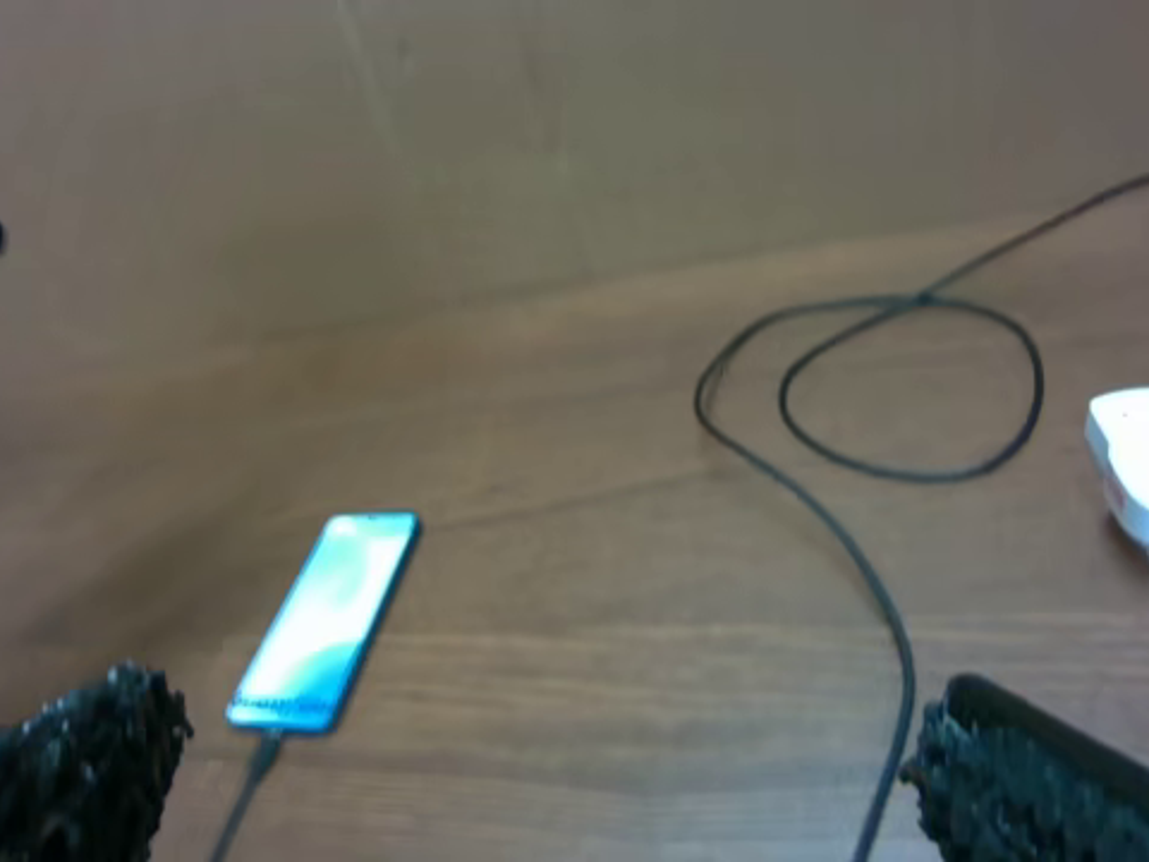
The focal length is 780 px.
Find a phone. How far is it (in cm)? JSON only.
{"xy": [298, 681], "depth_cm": 45.5}
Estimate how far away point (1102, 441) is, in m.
0.40
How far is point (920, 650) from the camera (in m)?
0.37
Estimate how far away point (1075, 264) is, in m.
0.54
